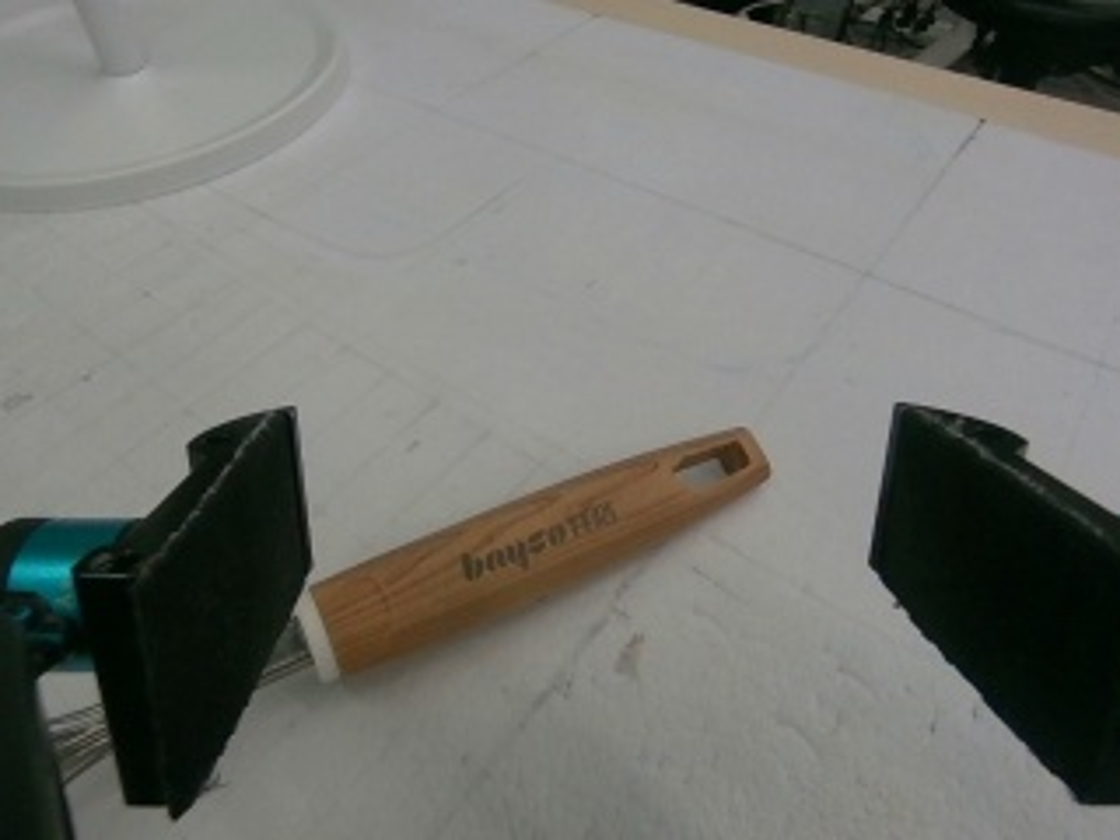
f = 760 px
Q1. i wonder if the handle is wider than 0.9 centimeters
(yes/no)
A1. Yes.

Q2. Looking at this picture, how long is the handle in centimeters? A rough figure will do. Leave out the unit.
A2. 12

